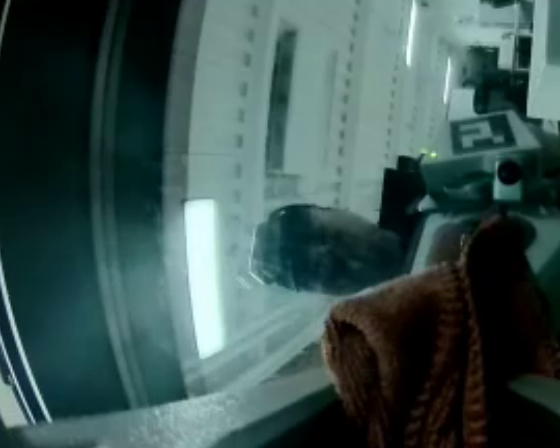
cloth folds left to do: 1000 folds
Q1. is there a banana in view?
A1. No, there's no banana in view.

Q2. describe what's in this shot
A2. A dim, green-tinted view with a reddish-brown textured cloth at the lower right, a shiny surface showing a bright light strip and a dark rounded shape, and a black-and-white square marker at the upper right.

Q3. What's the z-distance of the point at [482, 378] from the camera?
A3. 2.7 inches

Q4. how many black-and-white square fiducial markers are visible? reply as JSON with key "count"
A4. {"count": 1}

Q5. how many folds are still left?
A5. There are 1000 folds left to do.

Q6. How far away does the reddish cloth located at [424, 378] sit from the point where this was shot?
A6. 3.0 inches

